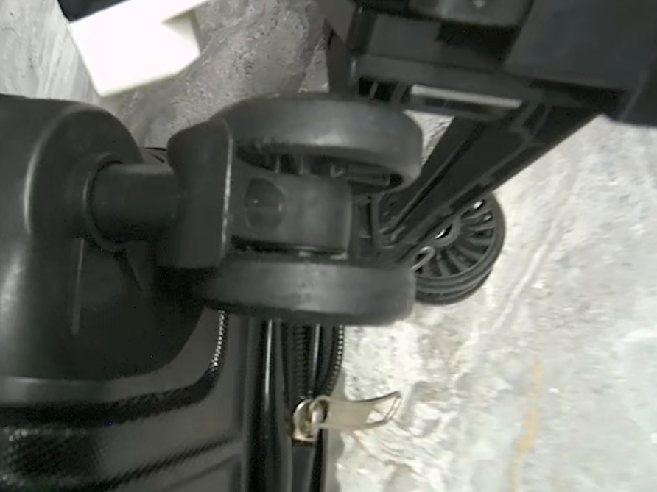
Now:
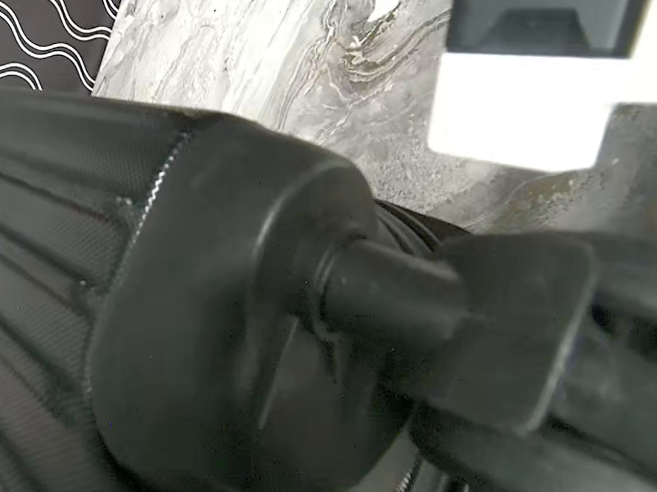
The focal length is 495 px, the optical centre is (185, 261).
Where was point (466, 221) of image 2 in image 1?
hidden
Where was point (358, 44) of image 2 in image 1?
hidden
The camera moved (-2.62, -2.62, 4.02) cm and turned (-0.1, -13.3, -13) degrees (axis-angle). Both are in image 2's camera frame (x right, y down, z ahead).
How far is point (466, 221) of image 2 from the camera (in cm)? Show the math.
In image 1: hidden, so can't triangulate
Depth ≈ 25.5 cm
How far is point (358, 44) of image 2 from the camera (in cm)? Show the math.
In image 1: hidden, so can't triangulate
Depth ≈ 32.0 cm
